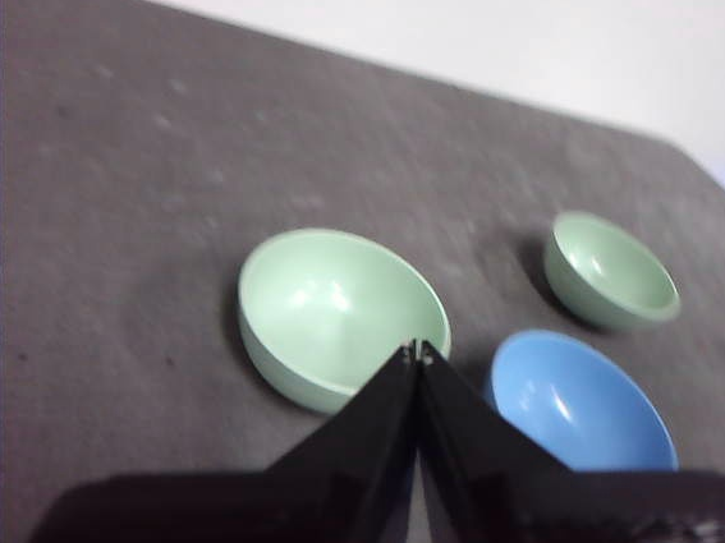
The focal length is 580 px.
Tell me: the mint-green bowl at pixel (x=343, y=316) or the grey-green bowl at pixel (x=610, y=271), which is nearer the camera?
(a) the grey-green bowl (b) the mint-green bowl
b
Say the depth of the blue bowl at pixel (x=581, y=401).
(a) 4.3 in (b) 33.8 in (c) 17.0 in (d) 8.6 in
c
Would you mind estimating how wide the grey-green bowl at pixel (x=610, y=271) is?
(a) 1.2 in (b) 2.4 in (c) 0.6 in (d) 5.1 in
d
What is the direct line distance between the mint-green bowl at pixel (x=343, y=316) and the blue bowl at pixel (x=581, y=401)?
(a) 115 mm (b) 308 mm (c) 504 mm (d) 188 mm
d
